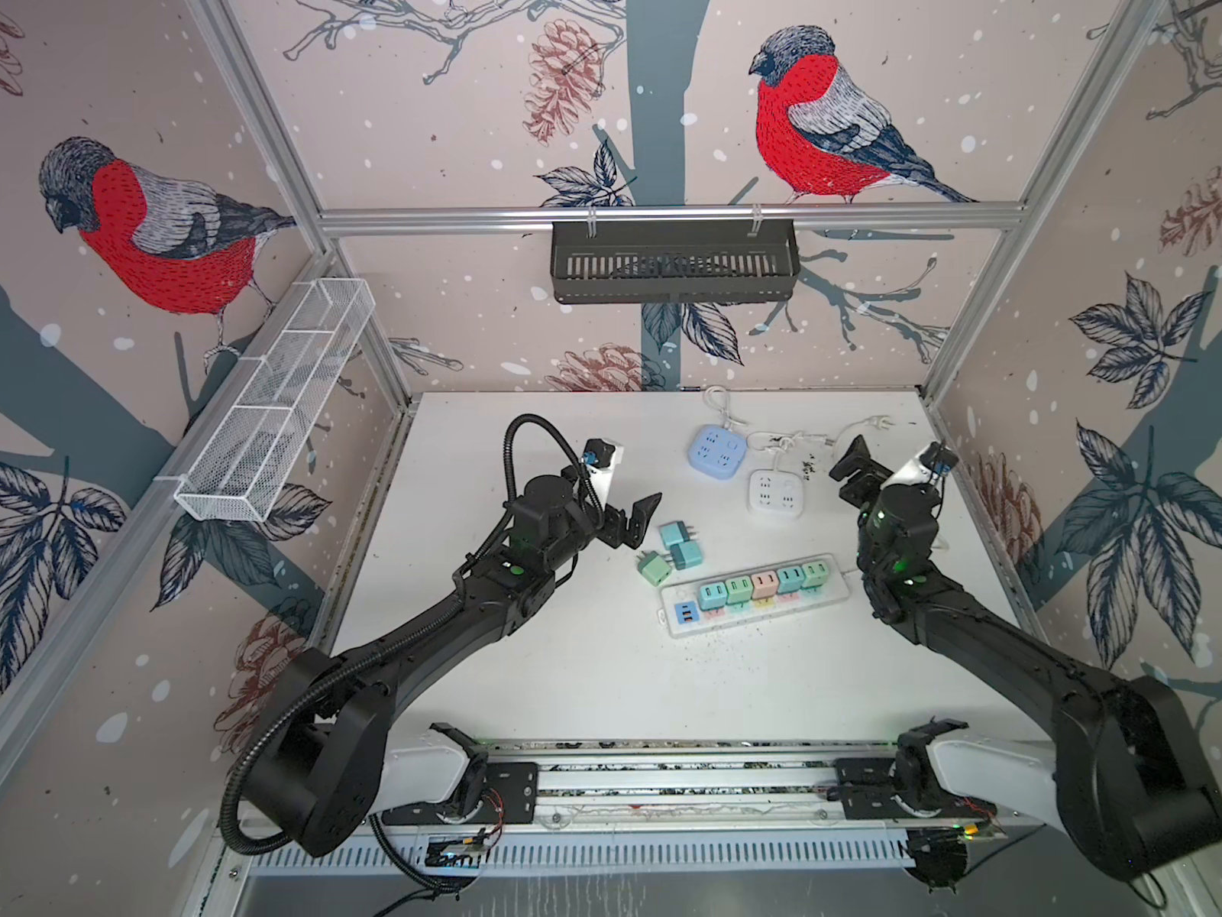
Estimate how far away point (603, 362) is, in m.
1.221
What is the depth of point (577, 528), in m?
0.703
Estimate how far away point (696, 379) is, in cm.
125.0
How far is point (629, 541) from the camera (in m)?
0.756
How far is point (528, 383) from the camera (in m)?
1.263
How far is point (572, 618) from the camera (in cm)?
90.4
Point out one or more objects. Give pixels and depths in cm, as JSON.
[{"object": "blue square power socket", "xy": [714, 450], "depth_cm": 108.9}, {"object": "blue socket white cable", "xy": [726, 419], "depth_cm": 116.5}]
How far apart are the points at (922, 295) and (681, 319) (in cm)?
47.1
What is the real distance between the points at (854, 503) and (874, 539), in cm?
12.2
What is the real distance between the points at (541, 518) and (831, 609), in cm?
55.2
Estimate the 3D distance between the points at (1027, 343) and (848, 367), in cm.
34.5
